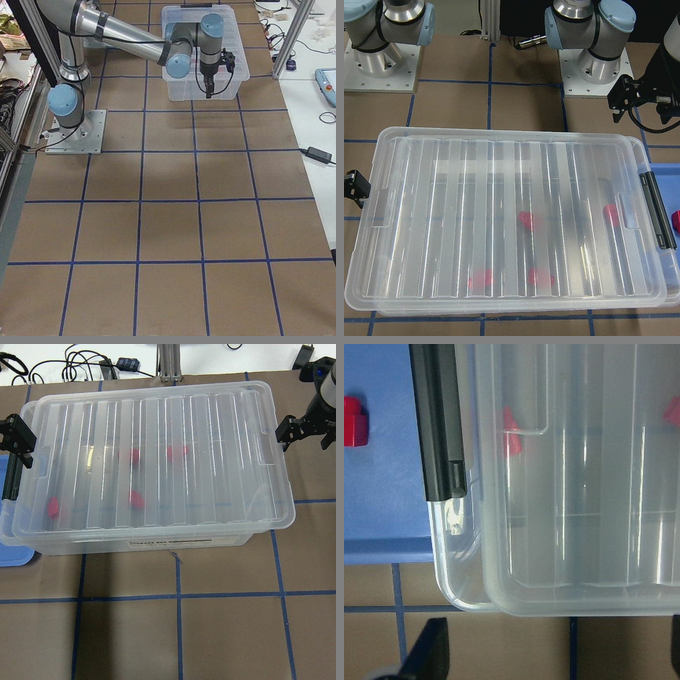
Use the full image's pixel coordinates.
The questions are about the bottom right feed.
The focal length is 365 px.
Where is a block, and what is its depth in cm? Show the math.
Pixel: (348, 424)
Edge pixels: (348, 395), (348, 446)
Size in the image = 446 - 395 = 51 px
True size: about 6.0 cm
Depth = focal length * true size / size in the image = 365 * 6.0 / 51 = 42.9 cm
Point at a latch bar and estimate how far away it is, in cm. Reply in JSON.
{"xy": [437, 405], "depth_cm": 27.5}
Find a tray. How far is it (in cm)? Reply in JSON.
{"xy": [346, 522], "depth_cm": 47.1}
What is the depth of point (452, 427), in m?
0.282
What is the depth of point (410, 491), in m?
0.461
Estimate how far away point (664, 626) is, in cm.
49.7
